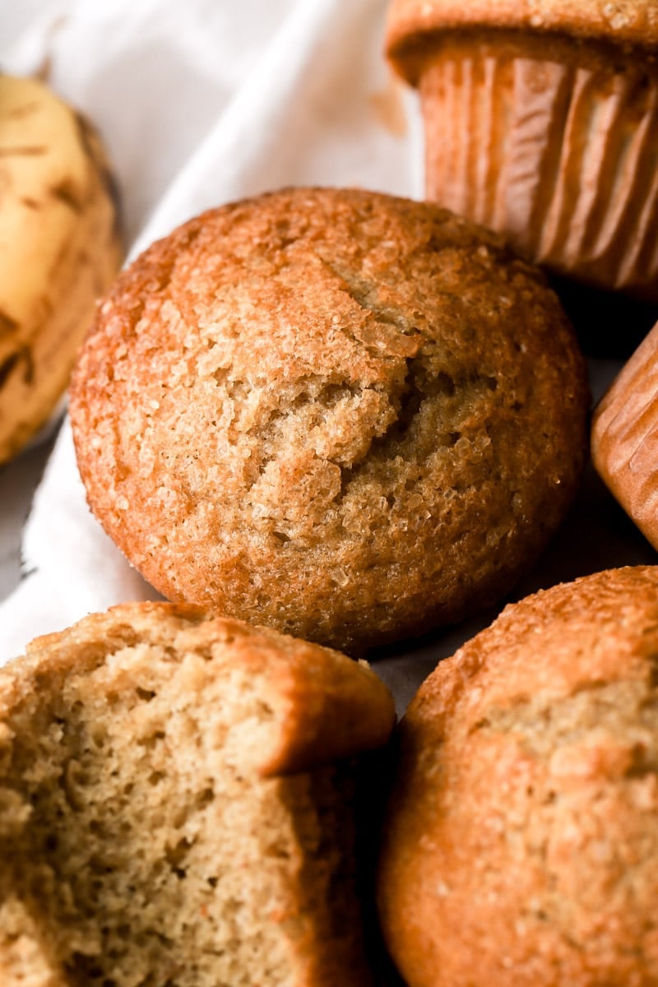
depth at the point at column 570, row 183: 240 mm
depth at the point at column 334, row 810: 196 mm
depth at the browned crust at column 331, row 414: 213 mm
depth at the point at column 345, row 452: 212 mm
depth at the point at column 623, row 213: 240 mm
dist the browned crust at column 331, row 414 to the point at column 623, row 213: 63 mm
